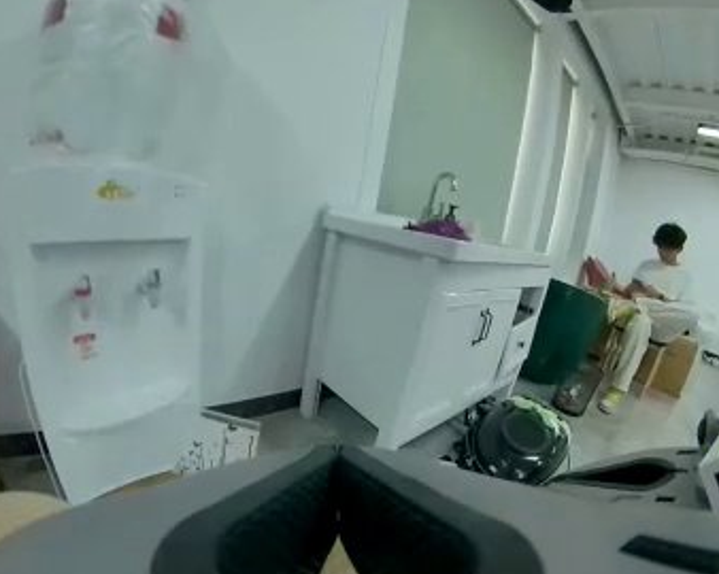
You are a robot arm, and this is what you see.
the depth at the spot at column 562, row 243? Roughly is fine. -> 293 cm.
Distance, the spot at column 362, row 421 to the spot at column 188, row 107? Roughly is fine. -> 124 cm.
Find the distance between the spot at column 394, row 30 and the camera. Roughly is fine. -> 102 cm.
